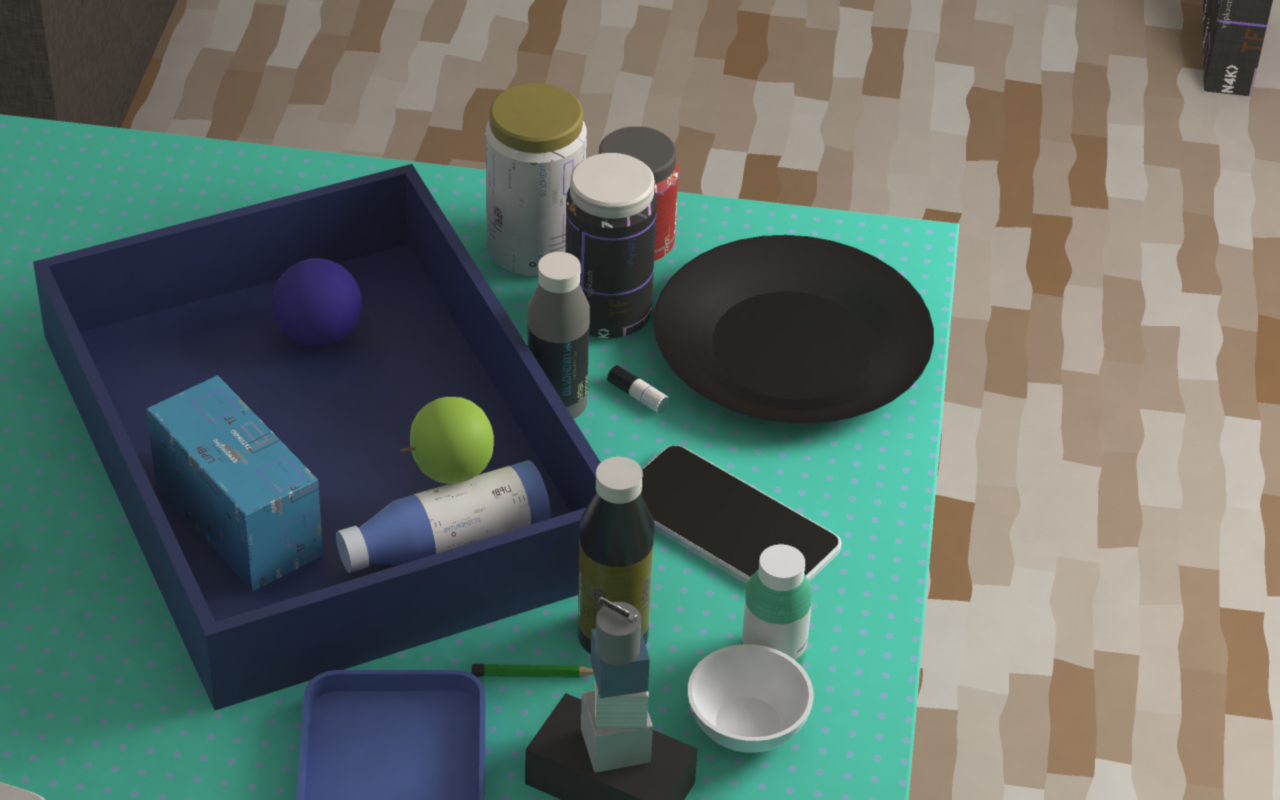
The spot at pixel (373, 262) lies at a distance from the phone seen at (727, 516) of about 0.38 meters.
The cylinder seen at (617, 635) lies at a distance from the pencil seen at (530, 670) of about 0.20 meters.
The spot at pixel (509, 483) lies at a distance from the spot at pixel (347, 290) of about 0.23 meters.
The spot at pixel (717, 694) lies at a distance from the spot at pixel (578, 534) of about 0.14 meters.
The spot at pixel (511, 544) lies at a distance from the spot at pixel (462, 460) of about 0.08 meters.
In camera coordinates, the phone seen at (727, 516) has a depth of 1.99 meters.
